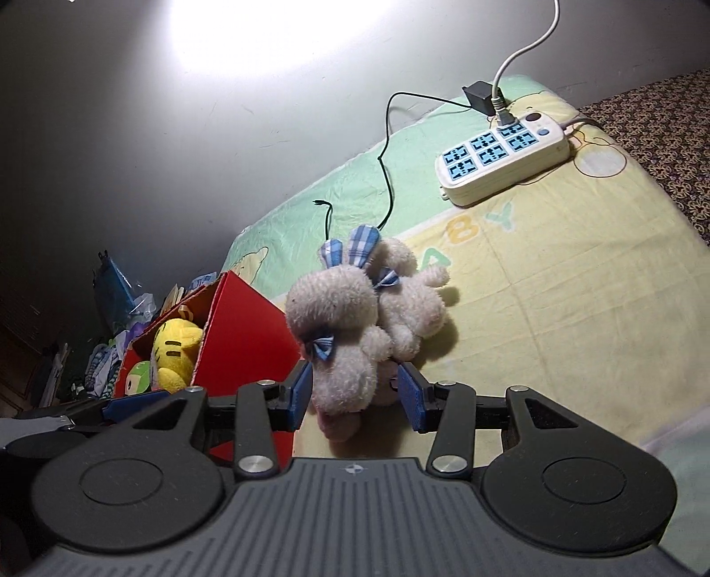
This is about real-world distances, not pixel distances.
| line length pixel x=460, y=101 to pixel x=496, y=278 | 42.1 cm. |
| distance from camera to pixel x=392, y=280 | 29.7 cm. |
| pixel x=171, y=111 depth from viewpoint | 57.2 cm. |
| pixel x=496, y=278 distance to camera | 29.2 cm. |
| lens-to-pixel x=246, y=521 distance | 4.0 cm. |
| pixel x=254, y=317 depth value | 35.0 cm. |
